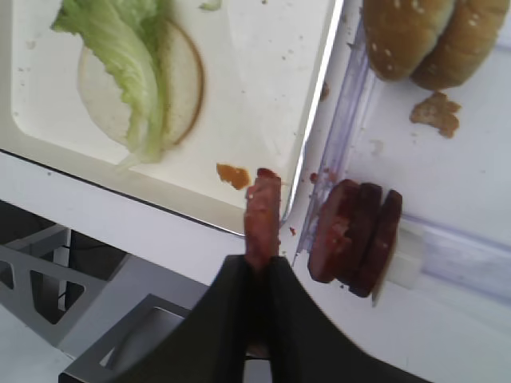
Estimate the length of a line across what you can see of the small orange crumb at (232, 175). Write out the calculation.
Actual size ≈ 1.4 cm
Edges: (231, 185), (235, 166)
Size in pixels = √((235 − 231)² + (185 − 166)²) = 19 px
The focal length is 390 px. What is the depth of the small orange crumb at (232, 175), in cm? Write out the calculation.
Distance from the camera = focal length × actual size ÷ size in pixels = 390 × 1.4 ÷ 19 = 28.7 cm
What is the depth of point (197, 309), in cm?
8.8
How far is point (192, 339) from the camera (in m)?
0.074
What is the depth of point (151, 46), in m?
0.233
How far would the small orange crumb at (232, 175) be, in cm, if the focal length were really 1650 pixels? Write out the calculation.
Distance from the camera = focal length × actual size ÷ size in pixels = 1650 × 1.4 ÷ 19 = 121.6 cm
